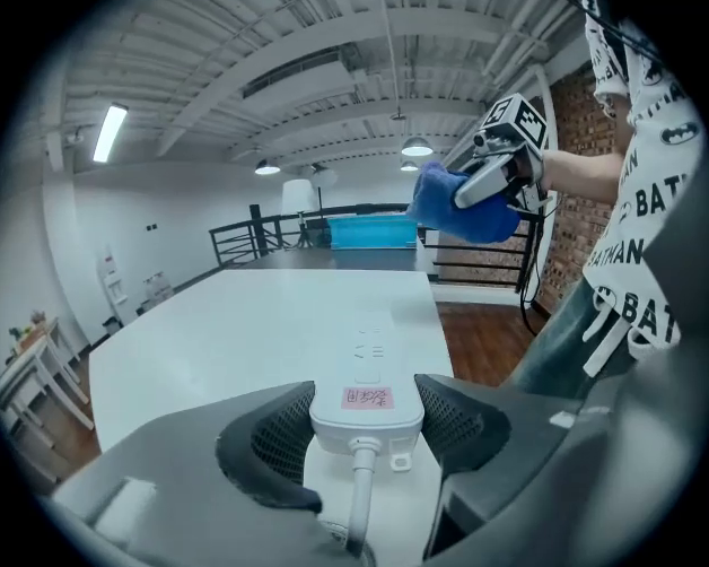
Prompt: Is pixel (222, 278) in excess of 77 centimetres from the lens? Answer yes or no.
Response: no

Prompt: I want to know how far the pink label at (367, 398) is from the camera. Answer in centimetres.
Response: 7.5 centimetres

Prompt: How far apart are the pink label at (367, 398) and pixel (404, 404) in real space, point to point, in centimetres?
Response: 1.9 centimetres

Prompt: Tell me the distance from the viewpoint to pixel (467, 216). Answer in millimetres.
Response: 191 millimetres

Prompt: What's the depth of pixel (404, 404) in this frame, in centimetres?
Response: 6.8 centimetres

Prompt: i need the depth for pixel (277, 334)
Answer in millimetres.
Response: 252 millimetres

